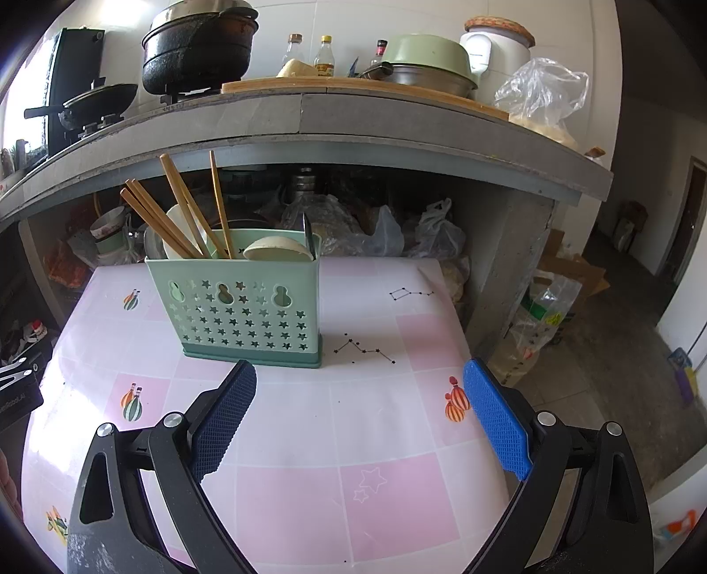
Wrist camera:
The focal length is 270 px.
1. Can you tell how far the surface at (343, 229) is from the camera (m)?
About 0.538 meters.
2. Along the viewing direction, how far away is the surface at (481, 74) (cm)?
About 46.3 centimeters.
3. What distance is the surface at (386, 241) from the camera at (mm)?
About 558 millimeters.
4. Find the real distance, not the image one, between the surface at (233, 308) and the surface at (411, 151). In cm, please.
About 31.8 centimeters.
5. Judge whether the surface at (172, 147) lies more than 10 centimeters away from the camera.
Yes.
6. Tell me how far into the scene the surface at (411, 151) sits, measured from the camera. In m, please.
About 0.358 meters.
